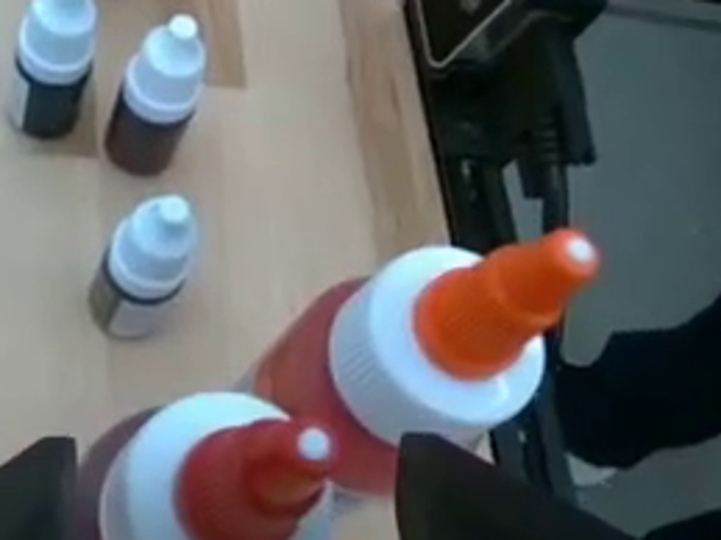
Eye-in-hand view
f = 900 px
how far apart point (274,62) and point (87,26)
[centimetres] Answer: 7.6 centimeters
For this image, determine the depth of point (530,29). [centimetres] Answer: 24.9 centimeters
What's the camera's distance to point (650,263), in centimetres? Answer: 152.6 centimeters
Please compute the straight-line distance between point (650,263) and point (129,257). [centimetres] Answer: 142.7 centimeters
